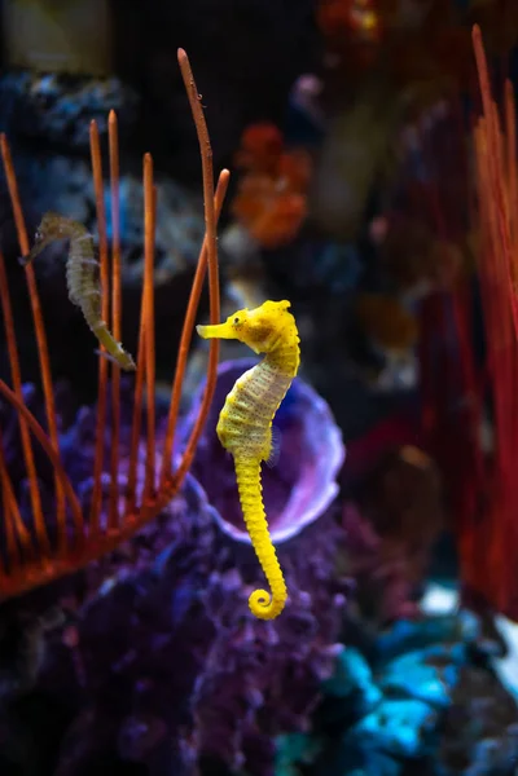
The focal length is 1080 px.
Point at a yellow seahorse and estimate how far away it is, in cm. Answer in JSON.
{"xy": [257, 427], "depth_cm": 39.2}
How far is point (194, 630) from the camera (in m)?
0.58
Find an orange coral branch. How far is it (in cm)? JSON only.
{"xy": [213, 259], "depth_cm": 42.6}
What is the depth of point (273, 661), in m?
0.61
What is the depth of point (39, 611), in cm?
61.7
